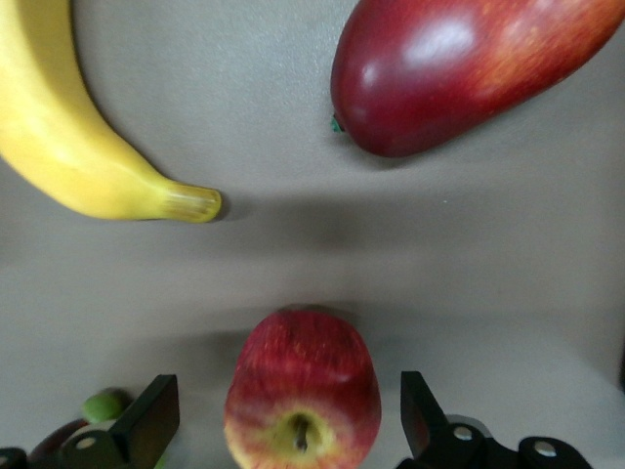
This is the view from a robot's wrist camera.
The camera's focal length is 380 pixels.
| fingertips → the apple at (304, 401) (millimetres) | 18 |
